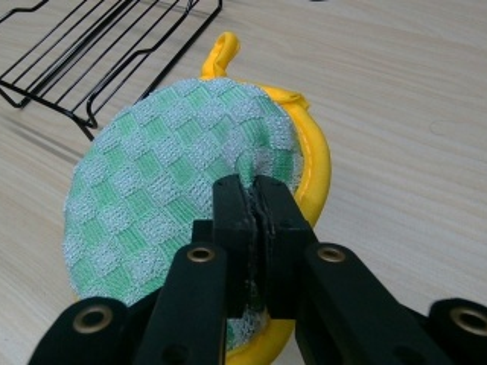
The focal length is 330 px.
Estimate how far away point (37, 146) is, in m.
0.282
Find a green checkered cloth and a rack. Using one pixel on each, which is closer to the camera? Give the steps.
Green checkered cloth: at (207, 131), depth ≈ 12.9 cm
Rack: at (104, 46), depth ≈ 33.5 cm
Depths: 12.9 < 33.5
Answer: green checkered cloth
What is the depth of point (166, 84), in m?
0.296
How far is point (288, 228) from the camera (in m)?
0.076
